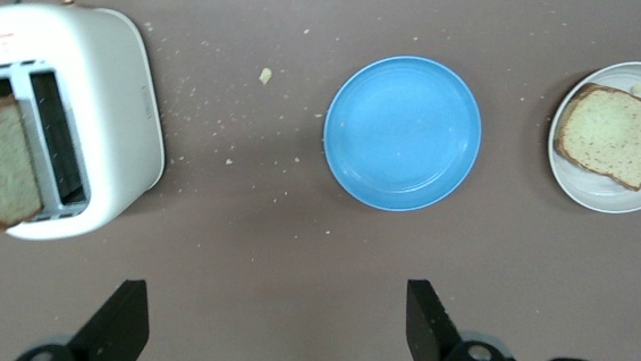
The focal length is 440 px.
Please estimate how far the blue plate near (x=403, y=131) lies ahead of the gripper tips along its pointing axis. (Unit: centimeters)
about 41.0 centimeters
For a straight-on approach to the blue plate, what lateral and vertical repositioning does the gripper need first? (Unit: centimeters)
right 13.5 centimeters and up 1.6 centimeters
the toaster less than 20 centimeters from the end effector fingertips
no
